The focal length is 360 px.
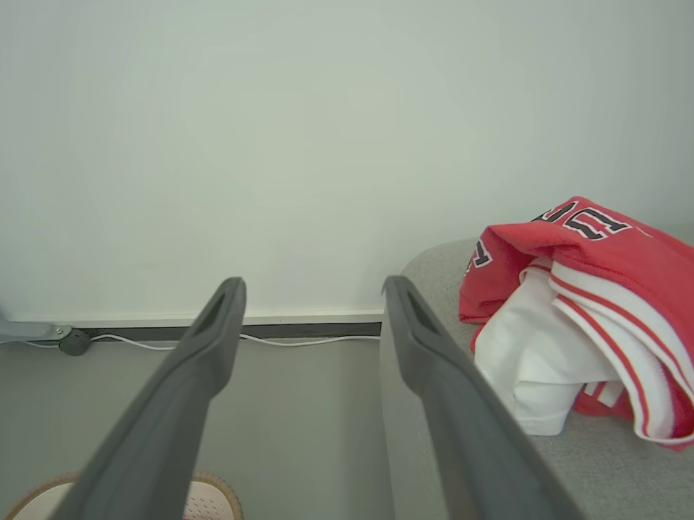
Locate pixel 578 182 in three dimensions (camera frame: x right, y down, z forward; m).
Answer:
(0.333, -0.113, 0.553)

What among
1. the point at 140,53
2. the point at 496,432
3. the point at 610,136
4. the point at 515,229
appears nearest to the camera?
the point at 496,432

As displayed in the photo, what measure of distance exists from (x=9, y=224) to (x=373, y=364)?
69.8cm

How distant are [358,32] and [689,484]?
488mm

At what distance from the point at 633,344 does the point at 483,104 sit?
15.33 inches

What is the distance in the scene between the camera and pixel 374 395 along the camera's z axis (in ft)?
1.99

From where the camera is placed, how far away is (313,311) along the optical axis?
2.263 ft

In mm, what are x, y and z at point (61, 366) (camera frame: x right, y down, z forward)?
(-581, 219, 655)

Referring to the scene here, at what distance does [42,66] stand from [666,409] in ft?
2.31

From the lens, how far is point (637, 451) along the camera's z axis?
21.1 centimetres

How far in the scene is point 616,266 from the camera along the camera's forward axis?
195mm

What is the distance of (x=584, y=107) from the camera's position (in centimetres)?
49.0

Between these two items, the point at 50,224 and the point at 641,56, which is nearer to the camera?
the point at 641,56

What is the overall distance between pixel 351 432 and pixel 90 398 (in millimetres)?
480

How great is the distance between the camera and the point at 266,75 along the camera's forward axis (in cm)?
45.6

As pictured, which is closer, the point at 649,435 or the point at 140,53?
the point at 649,435

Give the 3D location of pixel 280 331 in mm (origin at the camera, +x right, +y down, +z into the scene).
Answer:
(-132, 143, 700)

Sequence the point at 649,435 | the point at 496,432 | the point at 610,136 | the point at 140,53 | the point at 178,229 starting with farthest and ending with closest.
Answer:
the point at 178,229 > the point at 610,136 > the point at 140,53 > the point at 649,435 > the point at 496,432

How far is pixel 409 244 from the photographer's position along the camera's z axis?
0.61m

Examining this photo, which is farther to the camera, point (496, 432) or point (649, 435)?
point (649, 435)

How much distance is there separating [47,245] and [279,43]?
541mm

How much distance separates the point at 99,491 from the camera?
0.05m

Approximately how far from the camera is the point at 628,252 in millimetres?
201
